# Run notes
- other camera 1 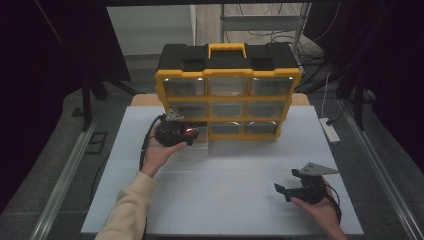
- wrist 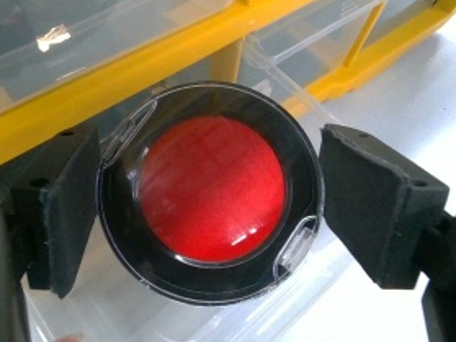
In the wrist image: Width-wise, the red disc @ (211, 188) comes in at 3.7 cm.
